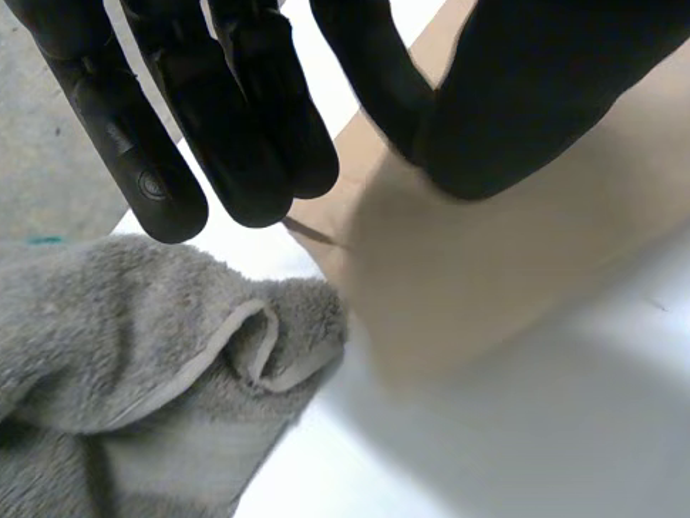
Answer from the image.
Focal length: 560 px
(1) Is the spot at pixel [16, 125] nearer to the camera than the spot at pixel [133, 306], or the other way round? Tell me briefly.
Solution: Pretty sure it's the spot at pixel [133, 306].
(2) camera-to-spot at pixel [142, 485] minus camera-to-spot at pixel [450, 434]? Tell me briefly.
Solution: About 3.6 centimeters further away.
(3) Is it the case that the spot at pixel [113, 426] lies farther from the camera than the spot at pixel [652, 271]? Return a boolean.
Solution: True
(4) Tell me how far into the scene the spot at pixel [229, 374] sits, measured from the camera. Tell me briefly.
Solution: Somewhere near 23.2 centimeters.
